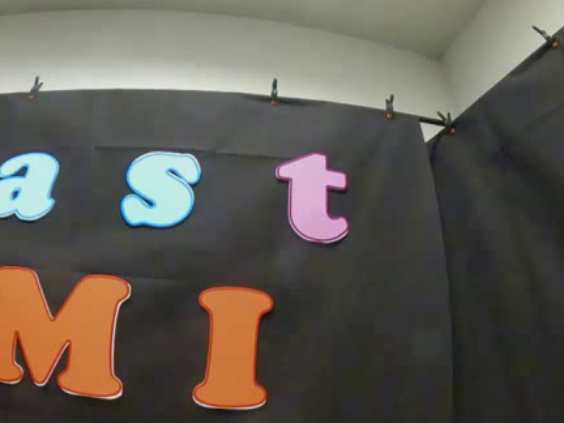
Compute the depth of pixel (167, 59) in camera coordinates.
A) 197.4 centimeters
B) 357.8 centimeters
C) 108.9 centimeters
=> A)
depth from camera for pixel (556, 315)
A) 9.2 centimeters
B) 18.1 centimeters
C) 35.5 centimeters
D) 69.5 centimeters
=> D)
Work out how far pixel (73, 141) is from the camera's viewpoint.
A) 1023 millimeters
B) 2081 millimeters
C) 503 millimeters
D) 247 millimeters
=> A)
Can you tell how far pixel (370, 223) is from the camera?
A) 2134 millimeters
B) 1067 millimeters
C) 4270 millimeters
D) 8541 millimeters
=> B)
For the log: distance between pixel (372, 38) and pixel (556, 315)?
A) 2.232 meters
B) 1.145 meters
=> A)
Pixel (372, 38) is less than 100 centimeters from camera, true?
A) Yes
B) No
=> B)
